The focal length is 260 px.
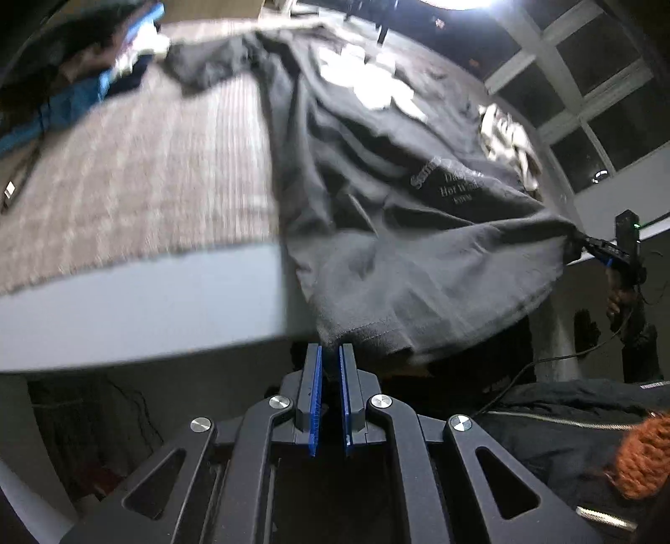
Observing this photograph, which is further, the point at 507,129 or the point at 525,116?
the point at 525,116

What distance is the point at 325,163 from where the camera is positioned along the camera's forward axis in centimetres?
18.5

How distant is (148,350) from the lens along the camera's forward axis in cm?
12.0

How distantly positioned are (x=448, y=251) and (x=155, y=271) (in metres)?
0.206

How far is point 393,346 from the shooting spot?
0.128 meters

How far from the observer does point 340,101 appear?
214mm

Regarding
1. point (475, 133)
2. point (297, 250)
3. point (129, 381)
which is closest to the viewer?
point (297, 250)

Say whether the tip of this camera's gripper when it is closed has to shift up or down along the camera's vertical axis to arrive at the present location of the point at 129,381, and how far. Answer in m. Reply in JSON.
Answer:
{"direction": "down", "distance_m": 0.320}

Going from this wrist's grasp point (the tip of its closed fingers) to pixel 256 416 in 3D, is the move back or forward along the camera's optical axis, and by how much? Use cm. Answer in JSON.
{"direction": "back", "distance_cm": 6.4}

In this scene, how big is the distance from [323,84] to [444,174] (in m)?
0.165

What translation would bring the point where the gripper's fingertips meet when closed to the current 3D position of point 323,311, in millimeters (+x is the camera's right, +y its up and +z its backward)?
(-5, 19, -10)

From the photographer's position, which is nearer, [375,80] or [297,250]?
[297,250]

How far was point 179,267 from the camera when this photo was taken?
141 mm

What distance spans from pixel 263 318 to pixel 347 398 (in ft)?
0.296

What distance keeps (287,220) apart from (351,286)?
64mm

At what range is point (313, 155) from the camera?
0.604 feet

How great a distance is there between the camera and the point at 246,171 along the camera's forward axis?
171 mm

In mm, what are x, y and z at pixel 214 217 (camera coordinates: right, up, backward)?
(-78, 43, -155)

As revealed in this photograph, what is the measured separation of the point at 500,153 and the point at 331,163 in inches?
16.74

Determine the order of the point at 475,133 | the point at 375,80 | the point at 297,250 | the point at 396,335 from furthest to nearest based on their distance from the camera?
the point at 475,133 > the point at 375,80 > the point at 297,250 > the point at 396,335

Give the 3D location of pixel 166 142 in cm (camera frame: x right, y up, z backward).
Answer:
(-13.4, 11.2, -15.3)

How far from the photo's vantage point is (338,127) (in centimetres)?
19.5

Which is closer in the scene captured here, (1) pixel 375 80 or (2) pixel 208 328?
(2) pixel 208 328

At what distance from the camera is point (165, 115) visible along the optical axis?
15.7cm

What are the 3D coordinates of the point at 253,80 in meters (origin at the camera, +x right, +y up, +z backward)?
(-0.083, 0.211, -0.200)

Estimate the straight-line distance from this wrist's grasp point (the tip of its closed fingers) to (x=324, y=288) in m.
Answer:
0.037

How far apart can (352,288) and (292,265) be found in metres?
0.044
